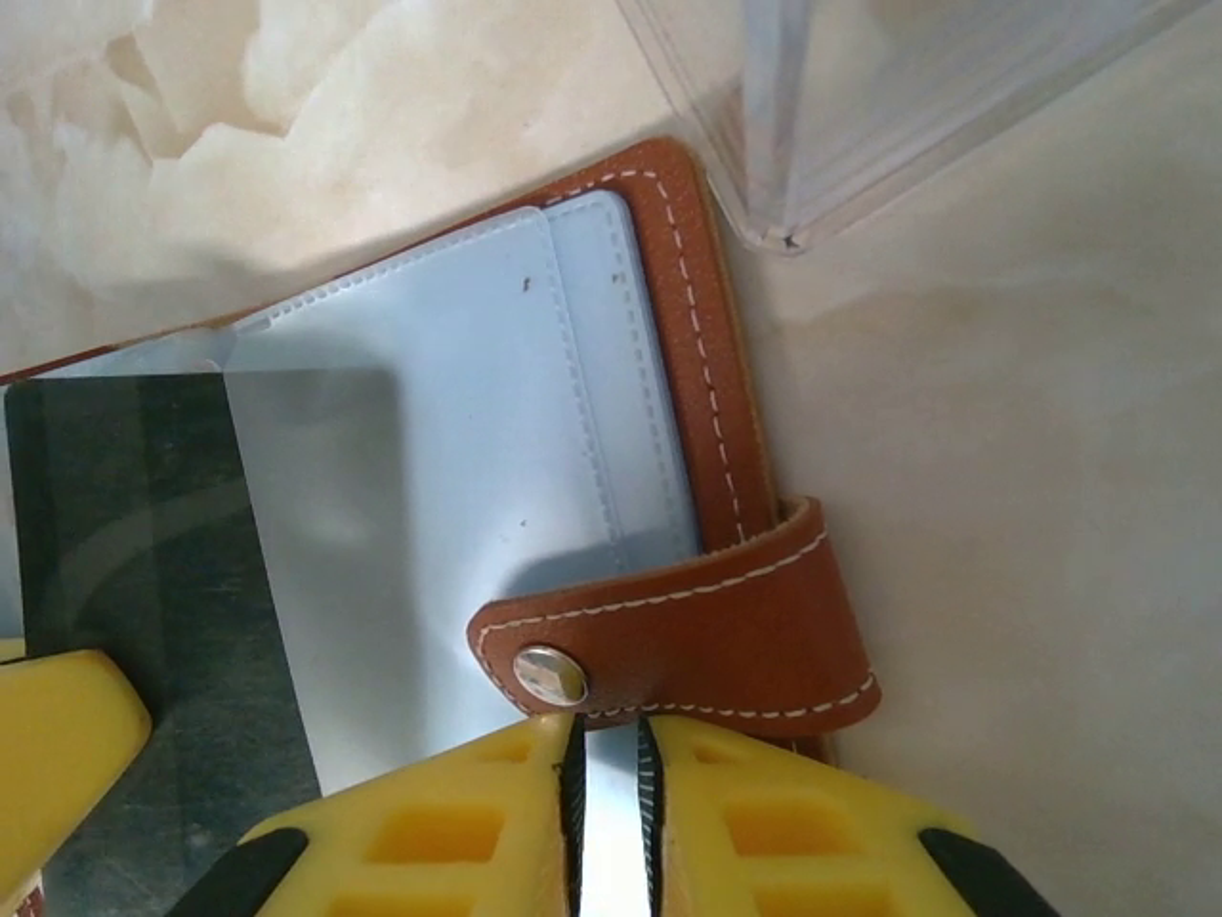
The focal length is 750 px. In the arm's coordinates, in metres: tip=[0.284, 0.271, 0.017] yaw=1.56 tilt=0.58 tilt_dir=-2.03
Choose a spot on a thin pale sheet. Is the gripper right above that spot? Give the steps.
Thin pale sheet: pixel (602, 841)
Spot straight below the gripper: (618, 748)
Offset right in the picture ≈ -0.003 m
Offset up in the picture ≈ -0.014 m
Picture right, in the arm's axes = (cos(yaw), sin(yaw)) = (cos(1.56), sin(1.56)) = (0.011, 1.000)
Picture up, in the arm's axes = (-sin(yaw), cos(yaw)) = (-1.000, 0.011)
Move = offset right · picture right + offset up · picture up = -0.003 · (0.011, 1.000) + (-0.014) · (-1.000, 0.011) = (0.014, -0.003) m
New position = tip + move = (0.284, 0.271) + (0.014, -0.003) = (0.298, 0.268) m
Length of the move = √(0.014² + (-0.003)²) = 0.014 m
Lined up (within 0.02 m)? 0.014 < 0.02, so yes
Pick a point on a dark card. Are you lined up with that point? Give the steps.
Dark card: pixel (153, 575)
Spot straight below the gripper: (618, 748)
Offset right in the picture ≈ -0.081 m
Offset up in the picture ≈ 0.012 m
Picture right, in the arm's axes = (cos(yaw), sin(yaw)) = (cos(1.56), sin(1.56)) = (0.011, 1.000)
Picture up, in the arm's axes = (-sin(yaw), cos(yaw)) = (-1.000, 0.011)
Move = offset right · picture right + offset up · picture up = -0.081 · (0.011, 1.000) + 0.012 · (-1.000, 0.011) = (-0.013, -0.081) m
New position = tip + move = (0.284, 0.271) + (-0.013, -0.081) = (0.271, 0.190) m
Length of the move = √((-0.013)² + (-0.081)²) = 0.082 m
Lined up (within 0.02 m)? 0.082 ≥ 0.02, so no
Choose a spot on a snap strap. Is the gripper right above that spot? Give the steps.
Snap strap: pixel (669, 650)
Spot straight below the gripper: (618, 748)
Offset right in the picture ≈ 0.009 m
Offset up in the picture ≈ 0.018 m
Picture right, in the arm's axes = (cos(yaw), sin(yaw)) = (cos(1.56), sin(1.56)) = (0.011, 1.000)
Picture up, in the arm's axes = (-sin(yaw), cos(yaw)) = (-1.000, 0.011)
Move = offset right · picture right + offset up · picture up = 0.009 · (0.011, 1.000) + 0.018 · (-1.000, 0.011) = (-0.018, 0.009) m
New position = tip + move = (0.284, 0.271) + (-0.018, 0.009) = (0.266, 0.280) m
Length of the move = √((-0.018)² + 0.009²) = 0.02012 m
Lined up (within 0.02 m)? 0.02012 ≥ 0.02, so no
